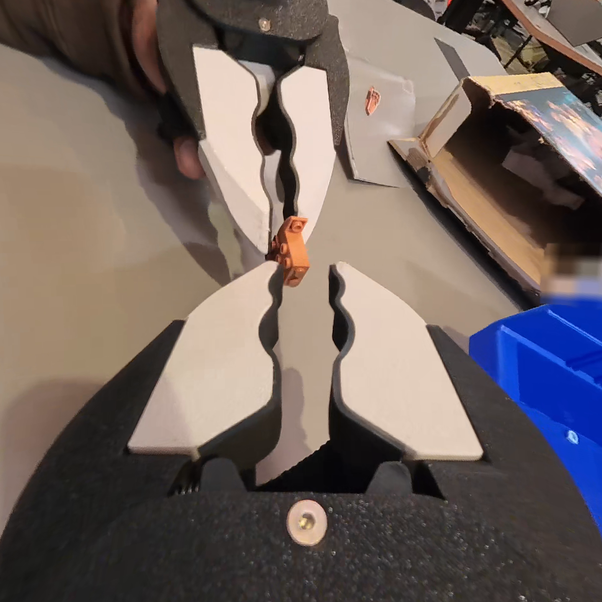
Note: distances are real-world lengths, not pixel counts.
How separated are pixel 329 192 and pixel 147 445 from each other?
0.263 meters

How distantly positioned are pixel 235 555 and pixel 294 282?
0.114 m

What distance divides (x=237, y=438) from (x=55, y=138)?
0.802ft

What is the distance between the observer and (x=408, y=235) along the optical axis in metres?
0.304

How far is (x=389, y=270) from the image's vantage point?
0.274 meters

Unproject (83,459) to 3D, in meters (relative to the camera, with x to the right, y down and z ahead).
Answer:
(-0.039, 0.028, 0.063)

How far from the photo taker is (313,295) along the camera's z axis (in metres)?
0.234

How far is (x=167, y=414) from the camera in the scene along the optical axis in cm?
7.0

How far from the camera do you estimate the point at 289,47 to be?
0.527 ft

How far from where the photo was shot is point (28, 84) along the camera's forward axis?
22.6 centimetres

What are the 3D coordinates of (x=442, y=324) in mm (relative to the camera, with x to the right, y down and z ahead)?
(114, 18, 268)

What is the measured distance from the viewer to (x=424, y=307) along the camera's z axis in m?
0.269

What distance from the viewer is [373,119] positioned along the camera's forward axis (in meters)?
0.339

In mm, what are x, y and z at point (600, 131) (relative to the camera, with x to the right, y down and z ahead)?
(392, -222, 422)

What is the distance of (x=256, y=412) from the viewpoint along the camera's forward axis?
0.232ft

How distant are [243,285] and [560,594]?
3.71 inches

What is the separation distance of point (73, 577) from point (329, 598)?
0.033 meters

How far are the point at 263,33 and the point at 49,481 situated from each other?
18.1cm
